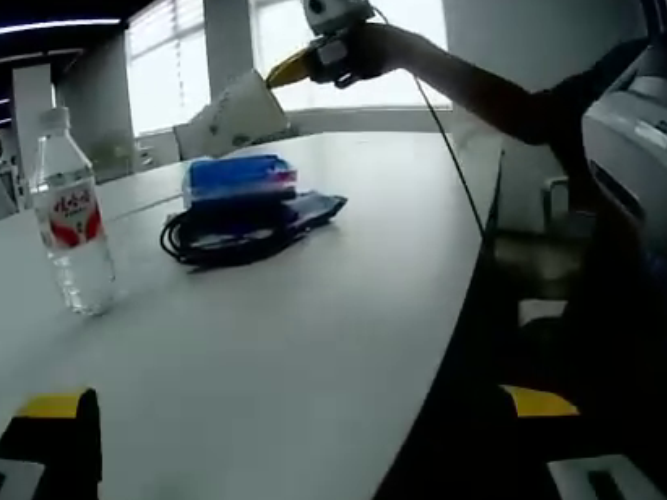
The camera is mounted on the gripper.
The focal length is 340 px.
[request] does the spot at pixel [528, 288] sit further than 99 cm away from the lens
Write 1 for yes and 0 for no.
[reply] 1
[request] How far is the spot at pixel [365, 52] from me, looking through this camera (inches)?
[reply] 14.4
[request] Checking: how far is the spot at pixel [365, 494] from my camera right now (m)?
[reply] 0.116
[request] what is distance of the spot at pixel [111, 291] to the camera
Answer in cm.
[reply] 25.6
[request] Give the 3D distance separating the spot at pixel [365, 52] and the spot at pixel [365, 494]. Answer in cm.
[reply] 42.2
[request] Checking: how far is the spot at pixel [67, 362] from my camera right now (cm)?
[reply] 18.4
